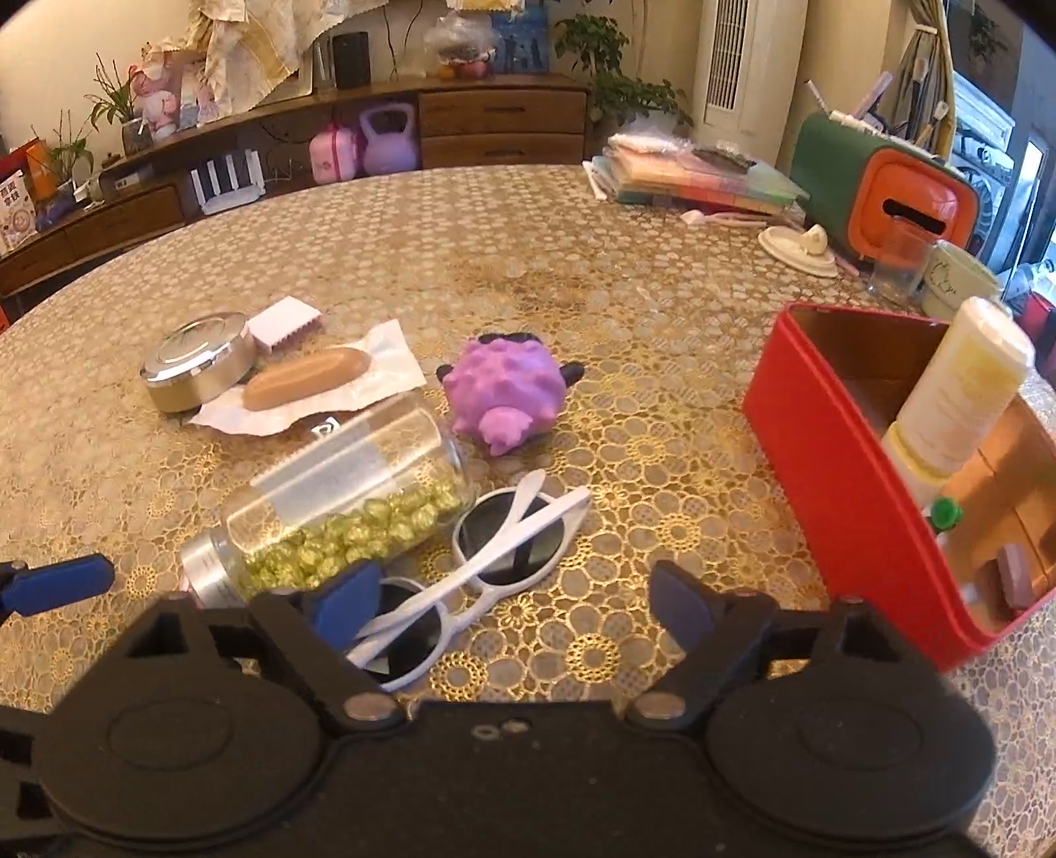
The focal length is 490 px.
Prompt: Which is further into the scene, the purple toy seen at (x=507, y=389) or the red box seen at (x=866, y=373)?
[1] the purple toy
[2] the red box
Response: [2] the red box

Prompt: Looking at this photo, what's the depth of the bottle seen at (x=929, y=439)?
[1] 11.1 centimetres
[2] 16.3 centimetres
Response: [2] 16.3 centimetres

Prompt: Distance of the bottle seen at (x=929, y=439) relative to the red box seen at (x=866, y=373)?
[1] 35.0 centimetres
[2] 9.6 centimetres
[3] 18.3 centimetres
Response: [2] 9.6 centimetres

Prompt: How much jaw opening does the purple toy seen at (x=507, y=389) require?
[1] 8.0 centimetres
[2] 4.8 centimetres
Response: [2] 4.8 centimetres

